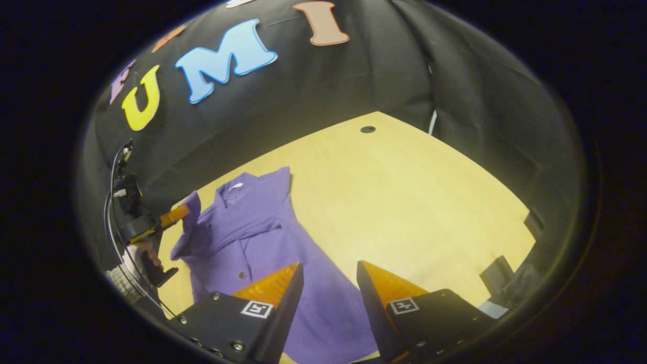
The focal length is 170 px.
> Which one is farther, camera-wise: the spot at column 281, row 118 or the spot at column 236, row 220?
the spot at column 281, row 118
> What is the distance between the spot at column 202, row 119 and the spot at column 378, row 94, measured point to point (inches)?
27.2 inches
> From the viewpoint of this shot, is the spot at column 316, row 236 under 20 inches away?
yes
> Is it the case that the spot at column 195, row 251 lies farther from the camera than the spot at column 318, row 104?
no
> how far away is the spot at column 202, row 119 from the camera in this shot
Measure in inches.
17.7 inches
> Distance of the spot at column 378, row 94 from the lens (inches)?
22.8 inches
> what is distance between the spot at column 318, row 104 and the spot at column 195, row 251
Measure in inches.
25.8 inches
